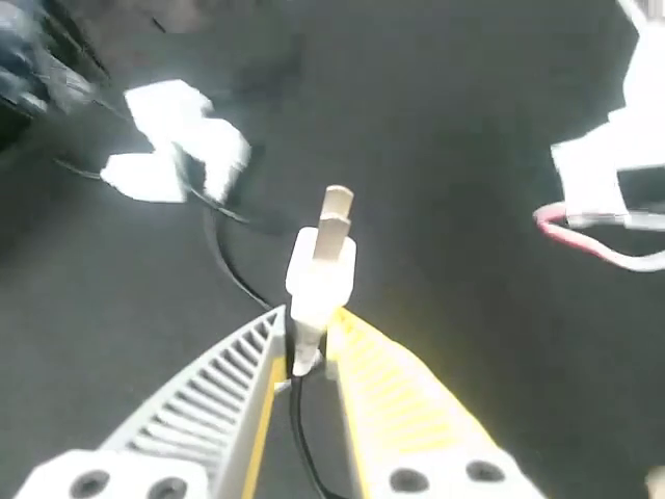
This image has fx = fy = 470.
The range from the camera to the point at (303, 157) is 41cm.
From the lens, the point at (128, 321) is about 37cm away.
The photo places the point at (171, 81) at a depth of 46cm.
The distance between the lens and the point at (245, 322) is 36cm.
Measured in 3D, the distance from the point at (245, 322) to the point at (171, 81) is 26cm.
